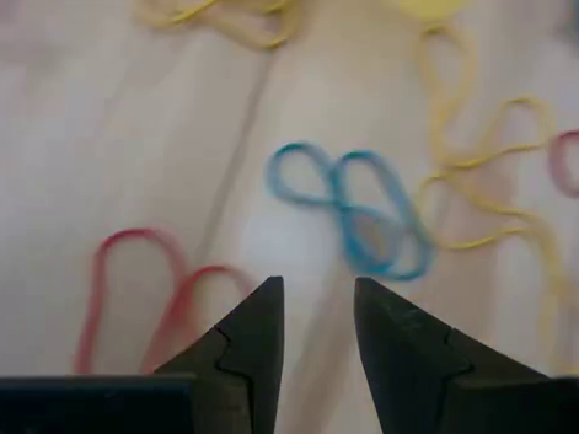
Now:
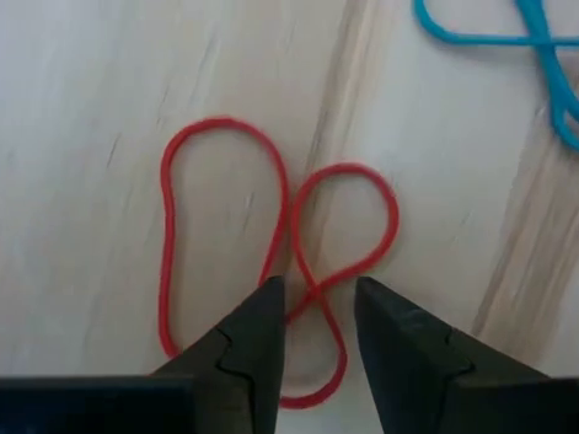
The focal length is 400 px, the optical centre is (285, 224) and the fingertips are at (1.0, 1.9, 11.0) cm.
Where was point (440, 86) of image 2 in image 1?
[283, 223]
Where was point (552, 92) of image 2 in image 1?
[348, 234]
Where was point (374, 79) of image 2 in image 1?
[243, 213]
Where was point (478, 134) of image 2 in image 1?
[304, 254]
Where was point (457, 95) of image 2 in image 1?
[293, 230]
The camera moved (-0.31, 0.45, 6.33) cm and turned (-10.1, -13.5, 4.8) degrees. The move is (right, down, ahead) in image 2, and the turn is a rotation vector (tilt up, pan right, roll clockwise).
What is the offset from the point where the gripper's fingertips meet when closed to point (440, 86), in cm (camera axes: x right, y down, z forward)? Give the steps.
Same point in image 1: (283, 223)
Lens distortion: small
With the camera's turn undone = (283, 223) rotated by (10.1, 13.5, -4.8) degrees = (377, 147)
Shift in x = 377 - 440 = -63 px
Pixels from centre = 377 - 285 = 92 px
Depth = (focal length * move right - pixels from centre * move ahead) / shift = (400 * (-0.31) - 92 * 6.33) / (-63) = (-124 - 582.36) / (-63) = -706.36 / (-63) = 11.2 cm
Right of the camera = (x - centre x) * depth / focal length = (440 - 285) * 11.2 / 400 = 4.3 cm
Down from the camera = (y - centre y) * depth / focal length = (86 - 224) * 11.2 / 400 = -3.9 cm
Offset = (right, down, depth) - fingertips = (4.3, -3.9, 11.2) - (1.0, 1.9, 11.0) = (3.3, -5.8, 0.2) cm
Between the fingers? no
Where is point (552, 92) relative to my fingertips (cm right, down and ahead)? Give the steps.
Same point in image 1: (348, 234)
Lens distortion: small
With the camera's turn undone = (348, 234) rotated by (10.1, 13.5, -4.8) degrees = (450, 151)
Shift in x = 450 - 552 = -102 px
Pixels from centre = 450 - 285 = 165 px
Depth = (focal length * move right - pixels from centre * move ahead) / shift = (400 * (-0.31) - 165 * 6.33) / (-102) = (-124 - 1044.45) / (-102) = -1168.45 / (-102) = 11.5 cm
Right of the camera = (x - centre x) * depth / focal length = (552 - 285) * 11.5 / 400 = 7.7 cm
Down from the camera = (y - centre y) * depth / focal length = (92 - 224) * 11.5 / 400 = -3.8 cm
Offset = (right, down, depth) - fingertips = (7.7, -3.8, 11.5) - (1.0, 1.9, 11.0) = (6.7, -5.7, 0.5) cm
Between the fingers? no
